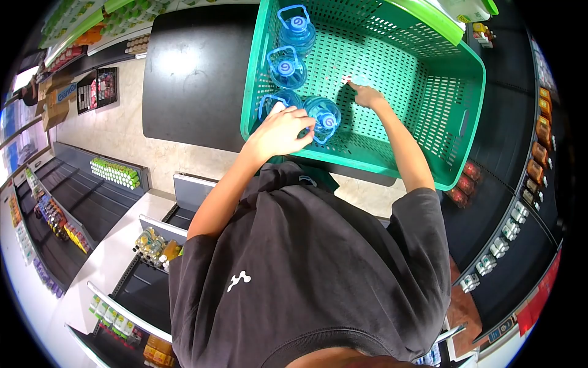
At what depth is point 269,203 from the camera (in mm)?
362

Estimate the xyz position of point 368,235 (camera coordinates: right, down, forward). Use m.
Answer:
(0.152, 0.093, 0.300)

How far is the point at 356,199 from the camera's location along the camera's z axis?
5.428 feet

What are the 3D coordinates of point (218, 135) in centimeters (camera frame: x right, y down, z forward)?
(-24.8, -18.2, 68.7)

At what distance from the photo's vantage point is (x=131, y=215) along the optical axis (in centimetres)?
127.4

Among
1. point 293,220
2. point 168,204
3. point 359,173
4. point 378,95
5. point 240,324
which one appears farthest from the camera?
point 168,204

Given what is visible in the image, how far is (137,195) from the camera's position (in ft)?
5.033

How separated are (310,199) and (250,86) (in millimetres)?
256

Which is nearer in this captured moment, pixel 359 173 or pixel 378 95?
pixel 378 95

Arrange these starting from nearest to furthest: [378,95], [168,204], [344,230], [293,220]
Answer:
[344,230], [293,220], [378,95], [168,204]

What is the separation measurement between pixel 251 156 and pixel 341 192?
1.419 meters

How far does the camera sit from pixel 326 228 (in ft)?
1.018

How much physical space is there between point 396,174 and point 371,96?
0.717ft

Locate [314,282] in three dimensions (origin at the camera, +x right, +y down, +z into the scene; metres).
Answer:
(0.037, 0.119, 0.201)

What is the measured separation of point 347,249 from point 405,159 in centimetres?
22.8

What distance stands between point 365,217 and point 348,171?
0.401 metres

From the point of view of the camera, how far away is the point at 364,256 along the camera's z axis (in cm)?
24.3

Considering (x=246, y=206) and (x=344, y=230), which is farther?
(x=246, y=206)

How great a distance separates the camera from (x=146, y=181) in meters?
1.611

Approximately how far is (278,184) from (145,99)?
0.738 meters

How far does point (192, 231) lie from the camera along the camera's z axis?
36.3 cm

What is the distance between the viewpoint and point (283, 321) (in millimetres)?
164

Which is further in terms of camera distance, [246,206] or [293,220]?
[246,206]
